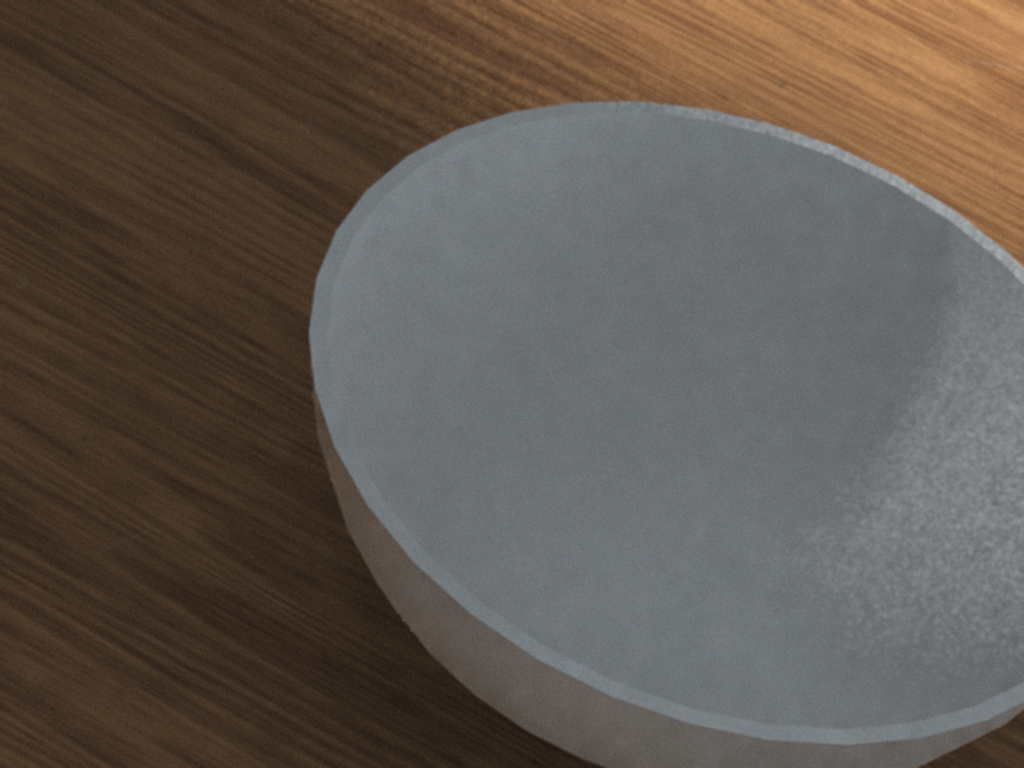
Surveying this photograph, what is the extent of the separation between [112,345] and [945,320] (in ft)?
0.49

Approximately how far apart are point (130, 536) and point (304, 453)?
0.129 feet

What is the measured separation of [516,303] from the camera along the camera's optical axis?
622 millimetres

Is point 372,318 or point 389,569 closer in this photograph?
point 389,569

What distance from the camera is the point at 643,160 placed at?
2.042 ft

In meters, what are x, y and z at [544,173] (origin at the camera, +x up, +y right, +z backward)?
(0.038, 0.006, -0.616)

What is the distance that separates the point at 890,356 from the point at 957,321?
0.048 feet

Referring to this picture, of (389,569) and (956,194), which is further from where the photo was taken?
(956,194)

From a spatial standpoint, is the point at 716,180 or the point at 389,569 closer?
the point at 389,569

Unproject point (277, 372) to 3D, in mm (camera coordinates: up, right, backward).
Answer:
(2, -43, -626)

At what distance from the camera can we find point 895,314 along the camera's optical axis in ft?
2.06

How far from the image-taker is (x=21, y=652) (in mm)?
567

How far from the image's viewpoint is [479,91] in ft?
2.28

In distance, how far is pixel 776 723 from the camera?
0.59 meters

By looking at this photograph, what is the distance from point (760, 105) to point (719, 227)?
8.9 centimetres

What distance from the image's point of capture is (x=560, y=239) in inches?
24.55

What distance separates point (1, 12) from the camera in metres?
0.68

